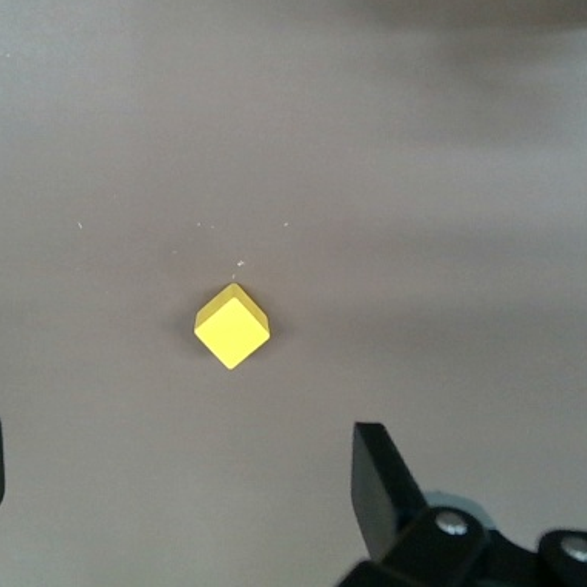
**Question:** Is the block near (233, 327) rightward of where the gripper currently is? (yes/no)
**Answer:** Yes.

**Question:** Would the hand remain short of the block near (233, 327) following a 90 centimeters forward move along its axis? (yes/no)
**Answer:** No.

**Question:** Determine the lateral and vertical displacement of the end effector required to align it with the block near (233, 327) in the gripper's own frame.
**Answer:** Right: 2.4 centimeters / down: 7.6 centimeters.

